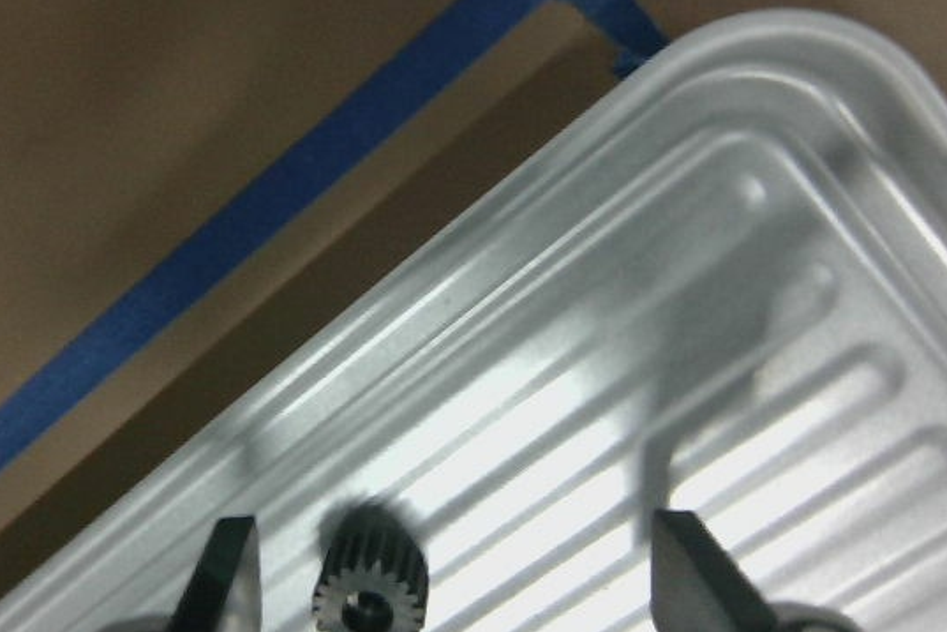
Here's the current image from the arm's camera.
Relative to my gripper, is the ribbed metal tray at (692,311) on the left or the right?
Right, judging by the image.
